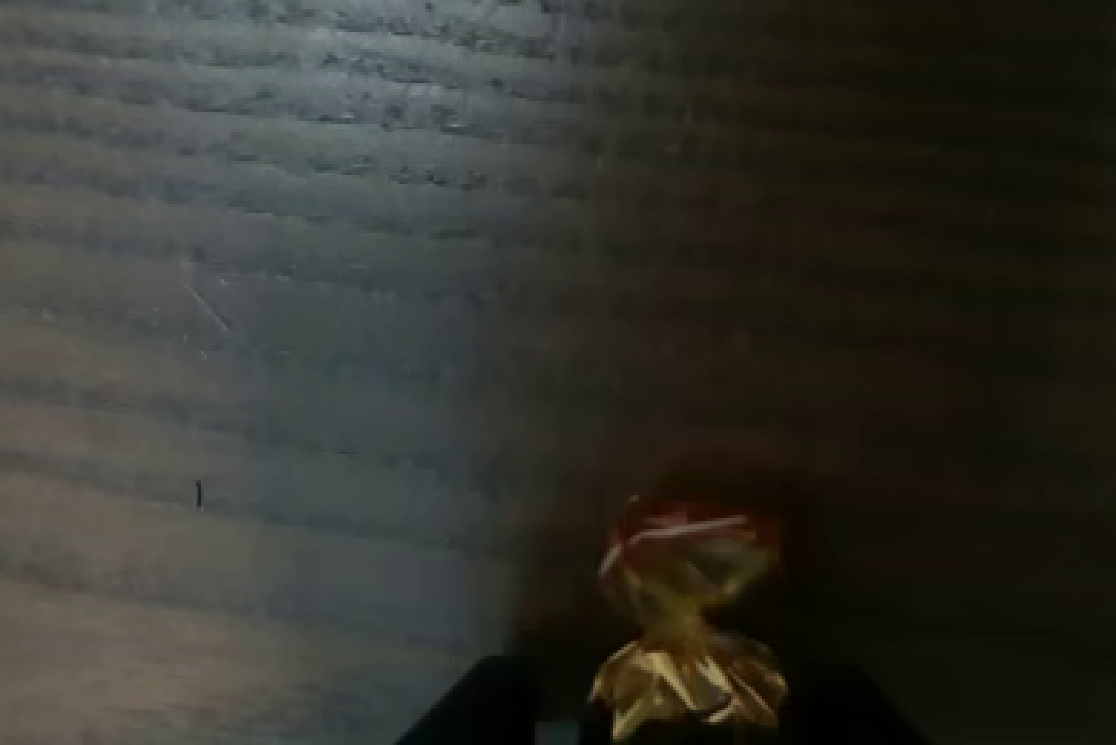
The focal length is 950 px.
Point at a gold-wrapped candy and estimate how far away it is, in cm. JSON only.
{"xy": [691, 743], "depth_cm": 8.0}
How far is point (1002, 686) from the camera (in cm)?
9.5
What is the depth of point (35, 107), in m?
0.079
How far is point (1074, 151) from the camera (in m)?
0.078
